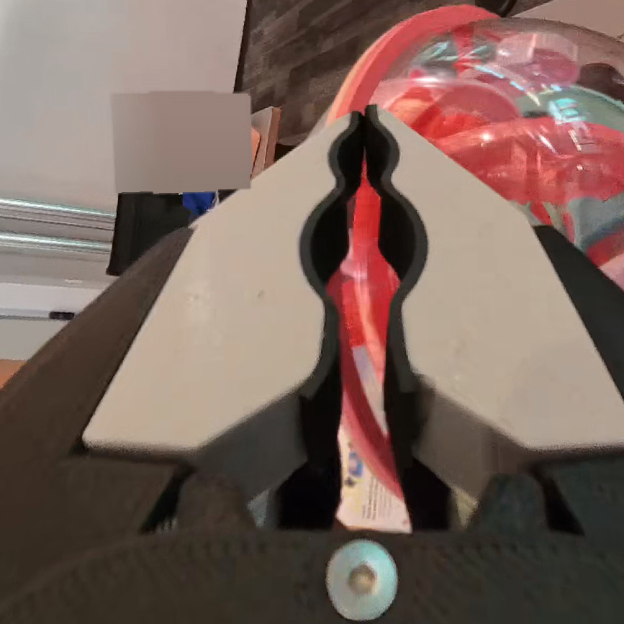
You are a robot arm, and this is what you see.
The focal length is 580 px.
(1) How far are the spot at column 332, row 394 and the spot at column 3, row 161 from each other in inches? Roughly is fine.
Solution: Around 193 inches.
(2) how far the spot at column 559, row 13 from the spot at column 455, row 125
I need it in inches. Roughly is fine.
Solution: About 37 inches, straight-line.
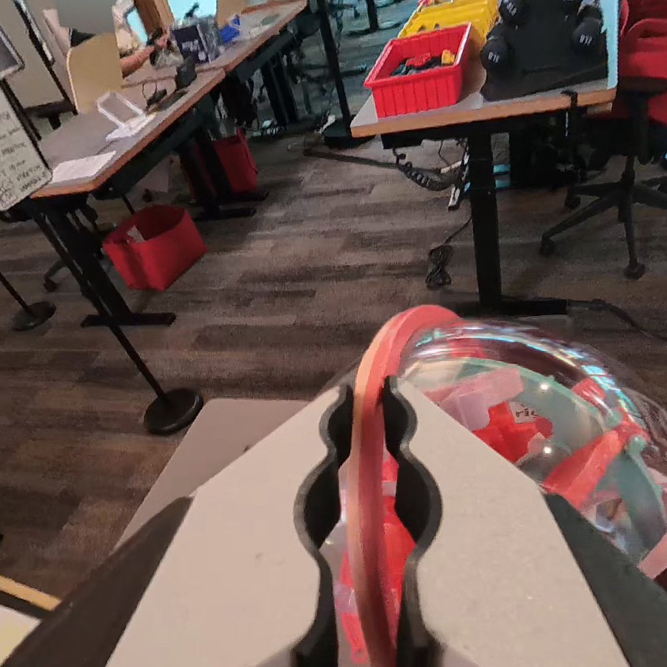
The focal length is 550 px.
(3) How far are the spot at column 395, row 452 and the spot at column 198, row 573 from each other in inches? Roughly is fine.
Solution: Around 2 inches.
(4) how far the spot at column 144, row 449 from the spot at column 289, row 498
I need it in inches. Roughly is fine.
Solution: About 87 inches, straight-line.
